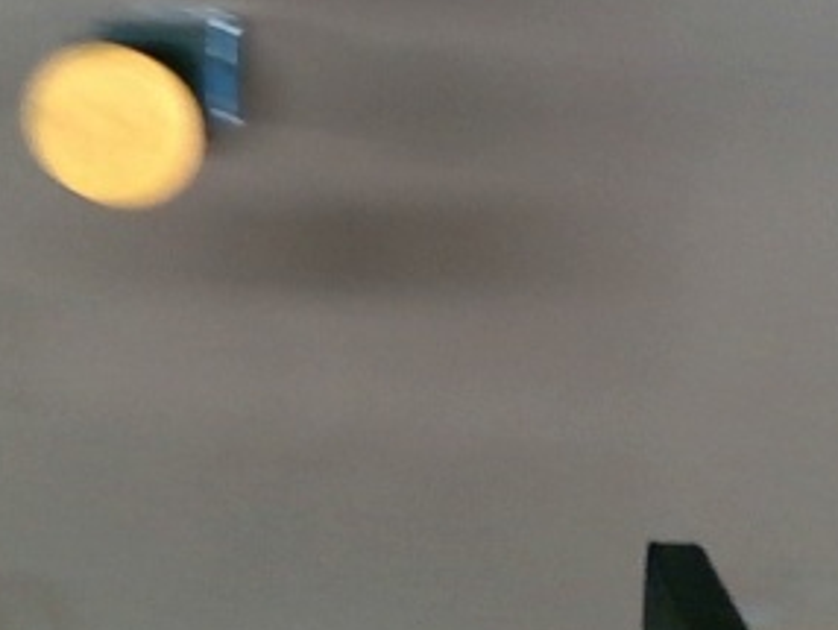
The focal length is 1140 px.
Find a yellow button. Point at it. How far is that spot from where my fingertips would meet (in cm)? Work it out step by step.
Where the fingertips would meet: at (322, 572), depth ≈ 16.4 cm
Yellow button: at (112, 124), depth ≈ 26.7 cm
Ahead = object depth − fingertip depth = 26.7 − 16.4 = 10.3 cm
Right of the fingertips ≈ -5.6 cm
Down from the fingertips ≈ -6.8 cm
Straight-line distance = √(ahead² + right² + down²) = √(10.3² + (-5.6)² + (-6.8)²) = 13.6 cm
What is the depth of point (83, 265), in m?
0.358
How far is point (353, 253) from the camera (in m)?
0.355
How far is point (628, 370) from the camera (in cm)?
36.5
